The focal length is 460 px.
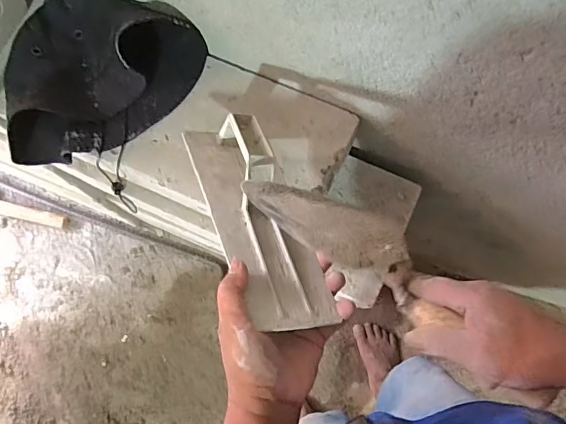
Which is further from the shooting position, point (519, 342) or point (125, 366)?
point (125, 366)

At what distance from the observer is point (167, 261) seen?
1.29 metres

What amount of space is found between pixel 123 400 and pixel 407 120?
1.05 metres

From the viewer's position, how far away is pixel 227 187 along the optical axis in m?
0.51

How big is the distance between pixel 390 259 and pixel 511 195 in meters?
0.37

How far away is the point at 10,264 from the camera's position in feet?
4.30

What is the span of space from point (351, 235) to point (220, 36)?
0.34 metres

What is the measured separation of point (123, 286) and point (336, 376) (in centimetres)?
62.9

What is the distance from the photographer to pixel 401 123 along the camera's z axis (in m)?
0.59

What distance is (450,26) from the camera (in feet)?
1.29

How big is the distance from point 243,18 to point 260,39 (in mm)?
34

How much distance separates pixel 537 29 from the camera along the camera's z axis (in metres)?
0.36

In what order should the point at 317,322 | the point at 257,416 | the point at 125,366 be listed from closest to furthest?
the point at 257,416 → the point at 317,322 → the point at 125,366

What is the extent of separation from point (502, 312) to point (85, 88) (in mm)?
570

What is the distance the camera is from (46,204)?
133.4 centimetres

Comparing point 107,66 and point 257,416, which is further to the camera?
point 107,66

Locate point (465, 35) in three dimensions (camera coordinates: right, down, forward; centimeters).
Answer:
(16.1, -15.6, 39.7)

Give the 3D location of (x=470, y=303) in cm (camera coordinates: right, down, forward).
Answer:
(14.5, 7.0, 35.4)

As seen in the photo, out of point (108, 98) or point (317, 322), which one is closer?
point (317, 322)

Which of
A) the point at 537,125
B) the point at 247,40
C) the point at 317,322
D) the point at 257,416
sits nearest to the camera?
the point at 257,416

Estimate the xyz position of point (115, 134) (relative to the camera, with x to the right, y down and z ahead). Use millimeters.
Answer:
(-228, -107, 623)

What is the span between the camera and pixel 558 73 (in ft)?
1.29

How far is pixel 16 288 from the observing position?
129.6cm
